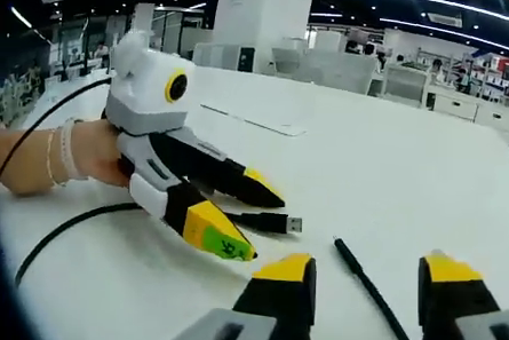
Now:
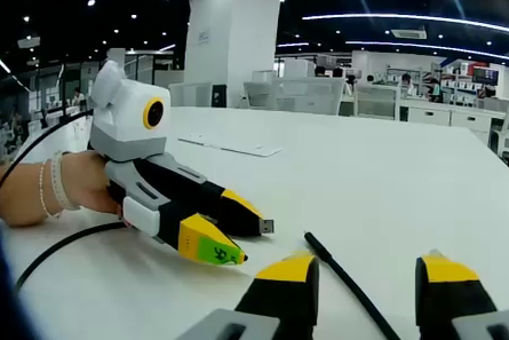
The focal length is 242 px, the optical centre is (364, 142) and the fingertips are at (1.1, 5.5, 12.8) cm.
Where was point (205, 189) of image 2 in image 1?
[225, 167]
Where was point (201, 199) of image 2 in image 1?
[220, 178]
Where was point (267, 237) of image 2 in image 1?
[292, 235]
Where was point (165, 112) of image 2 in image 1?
[188, 86]
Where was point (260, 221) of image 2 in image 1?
[287, 219]
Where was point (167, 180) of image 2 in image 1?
[186, 154]
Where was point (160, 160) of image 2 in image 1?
[179, 135]
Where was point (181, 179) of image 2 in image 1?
[200, 154]
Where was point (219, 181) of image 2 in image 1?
[239, 160]
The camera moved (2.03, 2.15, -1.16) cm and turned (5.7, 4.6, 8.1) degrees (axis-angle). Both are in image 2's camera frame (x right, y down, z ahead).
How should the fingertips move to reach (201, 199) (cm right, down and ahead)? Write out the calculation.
Same point in image 1: (220, 178)
Lens distortion: too large to triangulate
Depth ≈ 17.7 cm
Right of the camera ≈ -14.6 cm
Down from the camera ≈ 5.2 cm
Offset = (right, down, depth) − fingertips = (-14.6, 5.2, 17.7) − (1.1, 5.5, 12.8) = (-15.7, -0.3, 4.9) cm
Between the fingers? no
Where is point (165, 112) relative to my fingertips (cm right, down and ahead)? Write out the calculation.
Same point in image 1: (188, 86)
Lens distortion: too large to triangulate
Depth ≈ 16.2 cm
Right of the camera ≈ -18.0 cm
Down from the camera ≈ -2.7 cm
Offset = (right, down, depth) − fingertips = (-18.0, -2.7, 16.2) − (1.1, 5.5, 12.8) = (-19.1, -8.2, 3.4) cm
Between the fingers? no
